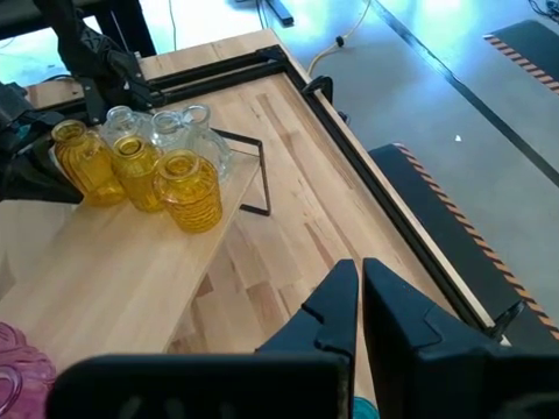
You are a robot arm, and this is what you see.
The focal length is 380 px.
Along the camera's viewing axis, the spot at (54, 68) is 2.2 meters out.
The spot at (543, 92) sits 2.1 meters from the camera.
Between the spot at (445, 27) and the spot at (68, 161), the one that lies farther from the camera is the spot at (445, 27).
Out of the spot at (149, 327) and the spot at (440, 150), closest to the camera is the spot at (149, 327).
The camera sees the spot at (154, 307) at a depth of 0.4 meters.
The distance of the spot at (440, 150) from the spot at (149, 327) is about 1.8 meters.
